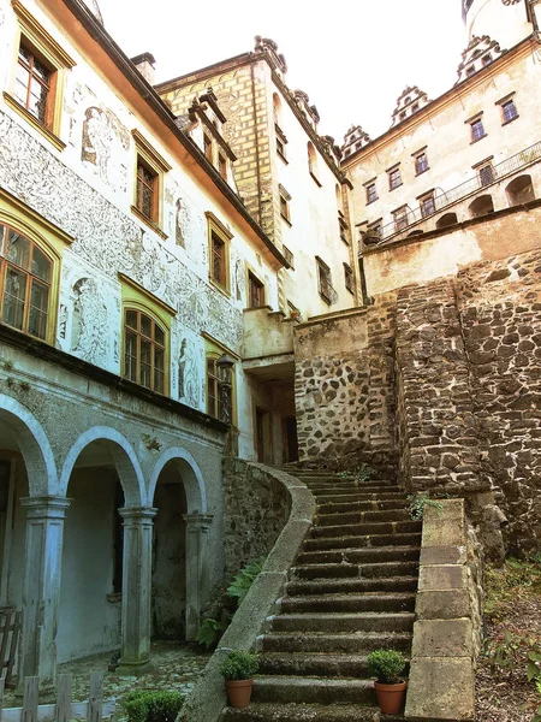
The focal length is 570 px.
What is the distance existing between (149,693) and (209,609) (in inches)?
223

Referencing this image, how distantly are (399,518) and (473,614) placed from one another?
2345 mm

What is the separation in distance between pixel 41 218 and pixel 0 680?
6.34m

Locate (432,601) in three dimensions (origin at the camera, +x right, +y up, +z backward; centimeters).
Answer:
(158, -234, -552)

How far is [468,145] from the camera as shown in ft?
97.2

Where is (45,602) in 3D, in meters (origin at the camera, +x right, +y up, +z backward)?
(-2.59, -2.77, -6.50)

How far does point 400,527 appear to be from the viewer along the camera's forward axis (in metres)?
7.59

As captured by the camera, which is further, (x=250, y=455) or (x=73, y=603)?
(x=250, y=455)

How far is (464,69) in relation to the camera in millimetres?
32281

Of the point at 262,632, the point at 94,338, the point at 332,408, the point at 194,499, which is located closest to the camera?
the point at 262,632

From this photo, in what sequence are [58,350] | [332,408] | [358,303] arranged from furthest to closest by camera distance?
[358,303] → [332,408] → [58,350]

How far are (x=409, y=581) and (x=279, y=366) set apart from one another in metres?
8.65

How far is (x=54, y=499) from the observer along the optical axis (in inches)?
273

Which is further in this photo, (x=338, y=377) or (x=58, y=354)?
(x=338, y=377)

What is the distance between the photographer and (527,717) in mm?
4129

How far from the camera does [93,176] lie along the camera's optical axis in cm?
980

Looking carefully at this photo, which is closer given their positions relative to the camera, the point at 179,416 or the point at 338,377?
the point at 179,416

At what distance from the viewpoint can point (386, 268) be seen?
12.6 meters

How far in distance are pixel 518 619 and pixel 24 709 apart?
5.33m

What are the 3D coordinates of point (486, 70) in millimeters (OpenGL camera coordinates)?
(11064, 14885, -29047)

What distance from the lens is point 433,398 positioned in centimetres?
986

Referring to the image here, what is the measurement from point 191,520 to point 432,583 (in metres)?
5.76

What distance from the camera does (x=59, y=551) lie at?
22.5 feet
